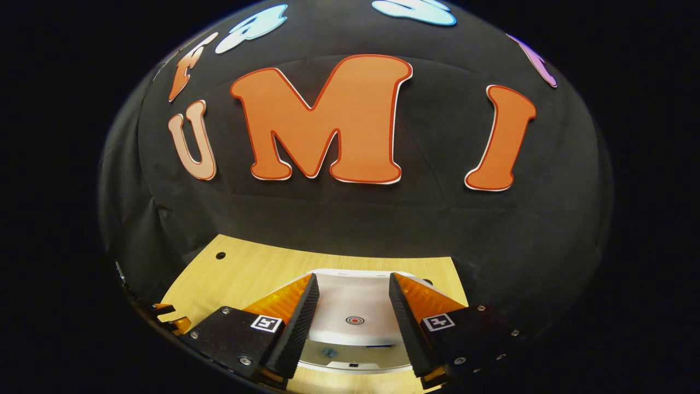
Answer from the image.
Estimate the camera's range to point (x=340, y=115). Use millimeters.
Approximately 263 millimeters.

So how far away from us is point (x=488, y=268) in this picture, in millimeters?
Depth: 496 millimeters.

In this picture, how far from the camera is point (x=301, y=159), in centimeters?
The depth is 33.0 centimeters.

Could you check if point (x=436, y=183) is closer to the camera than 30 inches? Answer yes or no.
Yes

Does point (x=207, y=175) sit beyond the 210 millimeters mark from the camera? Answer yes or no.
Yes

